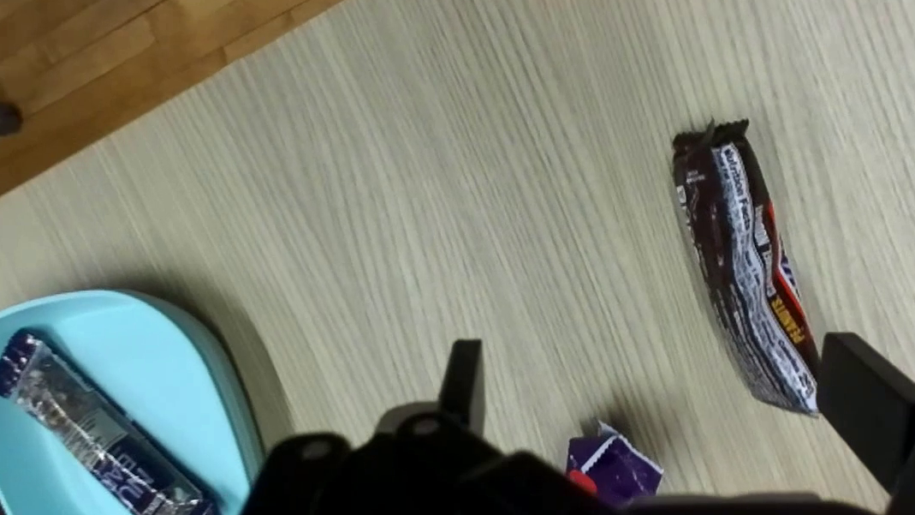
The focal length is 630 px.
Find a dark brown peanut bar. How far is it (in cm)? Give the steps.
Position in the image: (744, 272)
Edge pixels: (702, 130), (785, 410)
Span in pixels = √((785 − 702)² + (410 − 130)²) = 292 px
Real span ≈ 11.8 cm
Distance = focal length × real span / span in pixels = 630 × 11.8 / 292 = 25.5 cm
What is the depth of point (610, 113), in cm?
27.6
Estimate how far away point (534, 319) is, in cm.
30.6
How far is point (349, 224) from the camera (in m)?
0.320
